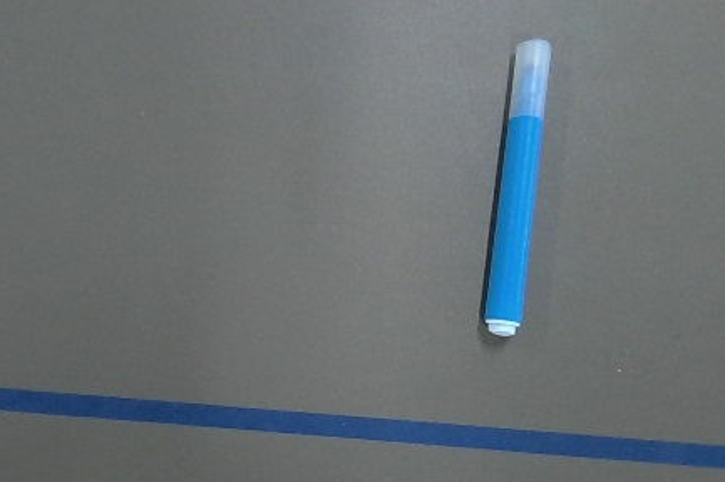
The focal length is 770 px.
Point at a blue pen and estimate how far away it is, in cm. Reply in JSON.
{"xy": [513, 236], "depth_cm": 34.0}
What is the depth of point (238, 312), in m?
0.350
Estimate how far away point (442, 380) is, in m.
0.347
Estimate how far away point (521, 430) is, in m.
0.345
